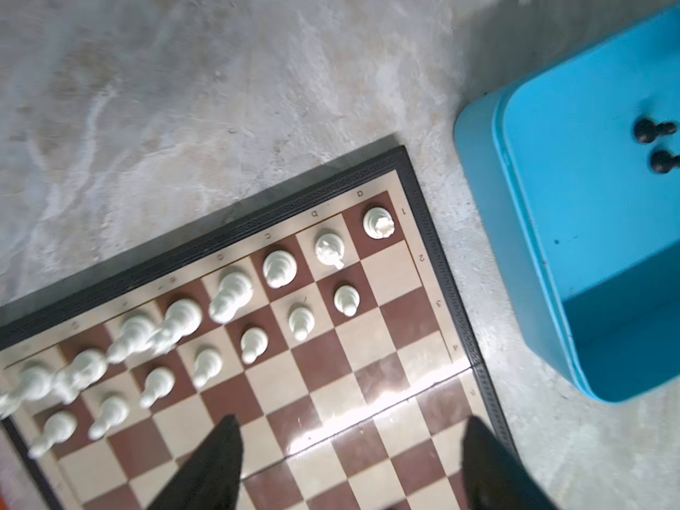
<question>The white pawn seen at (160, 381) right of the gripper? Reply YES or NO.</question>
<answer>NO</answer>
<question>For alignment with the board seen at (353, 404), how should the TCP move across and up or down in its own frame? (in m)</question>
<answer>right: 0.003 meters, down: 0.121 meters</answer>
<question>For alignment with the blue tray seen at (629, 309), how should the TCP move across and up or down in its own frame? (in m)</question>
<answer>right: 0.206 meters, down: 0.087 meters</answer>
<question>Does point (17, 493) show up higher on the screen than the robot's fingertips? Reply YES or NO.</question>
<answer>NO</answer>
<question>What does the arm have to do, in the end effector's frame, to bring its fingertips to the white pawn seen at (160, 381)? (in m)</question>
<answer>left: 0.113 meters, down: 0.092 meters, forward: 0.098 meters</answer>
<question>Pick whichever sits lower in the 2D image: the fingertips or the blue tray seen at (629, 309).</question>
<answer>the fingertips</answer>
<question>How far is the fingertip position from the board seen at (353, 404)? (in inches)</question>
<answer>6.3 inches</answer>
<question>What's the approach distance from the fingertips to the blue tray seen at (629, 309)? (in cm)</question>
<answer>15.0 centimeters</answer>
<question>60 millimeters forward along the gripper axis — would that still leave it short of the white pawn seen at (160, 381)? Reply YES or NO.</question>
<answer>YES</answer>
